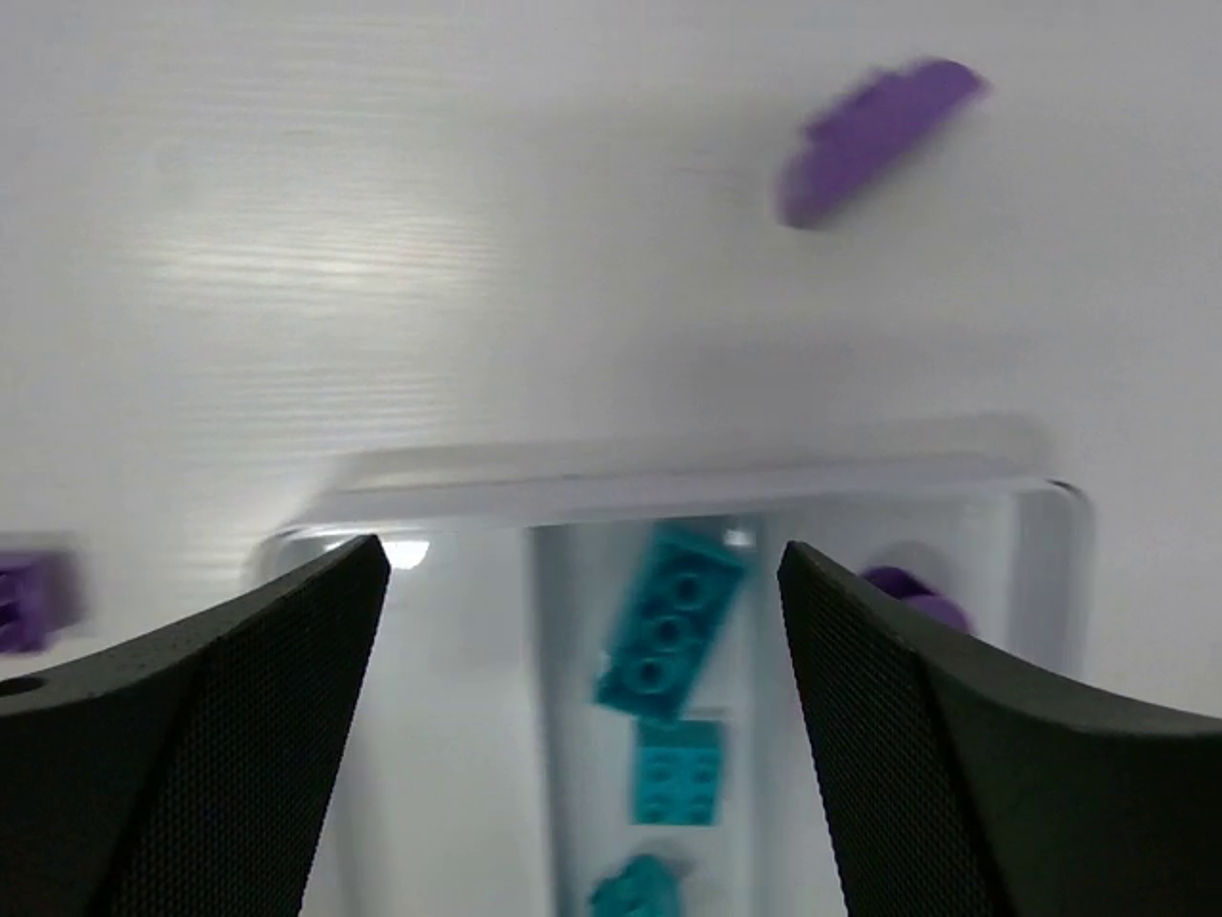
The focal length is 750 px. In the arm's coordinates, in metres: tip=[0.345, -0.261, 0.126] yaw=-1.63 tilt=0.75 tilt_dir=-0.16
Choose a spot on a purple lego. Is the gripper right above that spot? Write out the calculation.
Purple lego: pixel (854, 142)
Going straight down, the gripper lands at: (564, 468)
Offset right in the image ≈ 0.083 m
Offset up in the image ≈ 0.102 m
Image right, in the arm's axes = (cos(yaw), sin(yaw)) = (cos(-1.63), sin(-1.63)) = (-0.059, -0.998)
Image up, in the arm's axes = (-sin(yaw), cos(yaw)) = (0.998, -0.059)
Move = offset right × image right + offset up × image up = 0.083 × (-0.059, -0.998) + 0.102 × (0.998, -0.059) = (0.097, -0.089) m
Goal = tip + move = (0.345, -0.261) + (0.097, -0.089) = (0.442, -0.350) m
Distance to move = √(0.097² + (-0.089)²) = 0.132 m
Lined up (within 0.02 m)? 0.132 ≥ 0.02, so no
